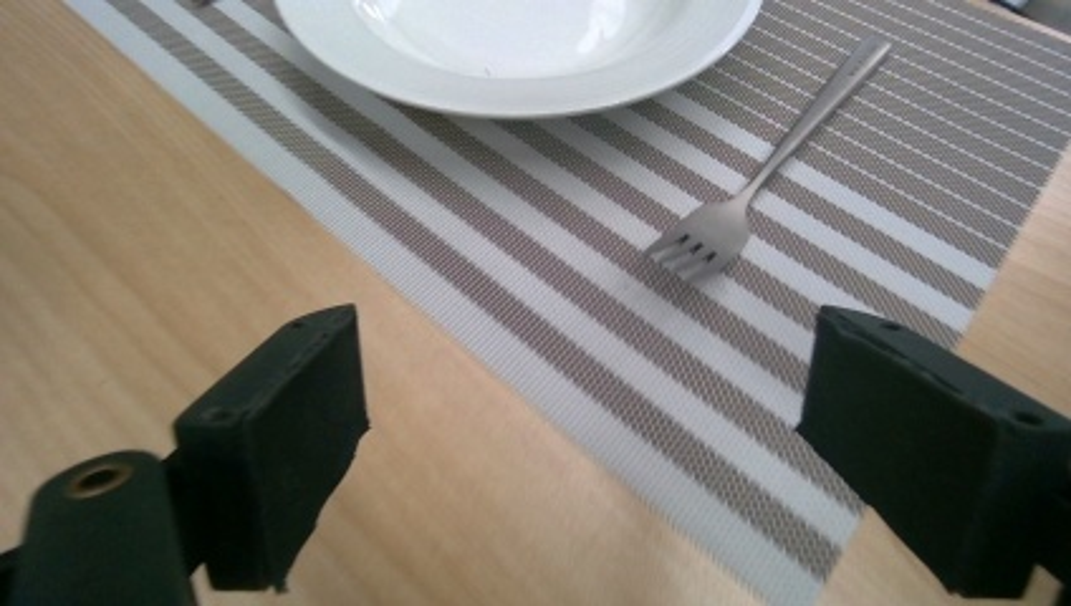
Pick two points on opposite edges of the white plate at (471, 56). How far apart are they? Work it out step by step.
Real size: about 14.6 cm
Edge pixels: (319, 59), (716, 59)
Apparent size = 716 - 319 = 397 px
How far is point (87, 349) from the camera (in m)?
0.187
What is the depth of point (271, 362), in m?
0.076
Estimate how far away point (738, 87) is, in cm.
24.5
